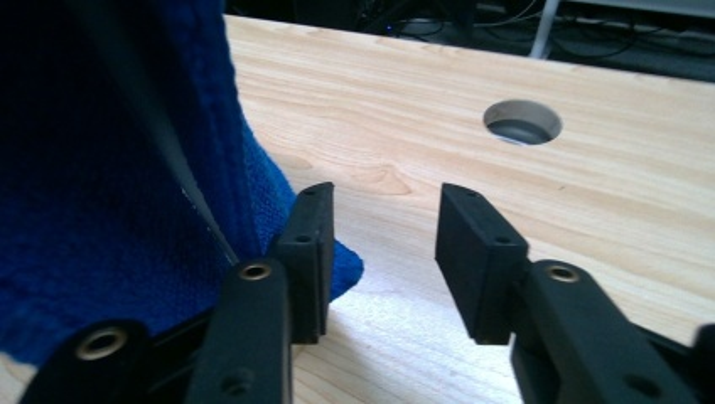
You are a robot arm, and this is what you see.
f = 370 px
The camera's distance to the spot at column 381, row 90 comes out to 28.7 cm.
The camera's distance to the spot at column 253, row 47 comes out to 35.9 cm.
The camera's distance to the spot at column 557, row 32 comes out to 153.0 cm.
